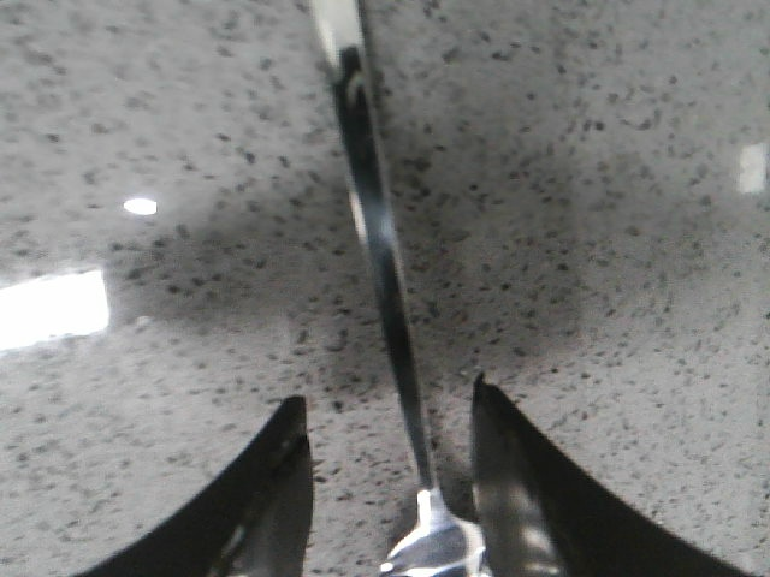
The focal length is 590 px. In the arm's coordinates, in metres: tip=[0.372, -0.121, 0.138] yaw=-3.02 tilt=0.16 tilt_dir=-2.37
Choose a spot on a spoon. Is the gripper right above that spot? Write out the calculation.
Spoon: at (383, 259)
Where the gripper would land: (379, 376)
Offset right in the image ≈ 0.001 m
Offset up in the image ≈ 0.029 m
Image right, in the arm's axes = (cos(yaw), sin(yaw)) = (cos(-3.02), sin(-3.02)) = (-0.993, -0.121)
Image up, in the arm's axes = (-sin(yaw), cos(yaw)) = (0.121, -0.993)
Move = offset right × image right + offset up × image up = 0.001 × (-0.993, -0.121) + 0.029 × (0.121, -0.993) = (0.003, -0.029) m
New position = tip + move = (0.372, -0.121) + (0.003, -0.029) = (0.375, -0.150) m
Distance to move = √(0.003² + (-0.029)²) = 0.029 m
Lined up (within 0.02 m)? 0.029 ≥ 0.02, so no
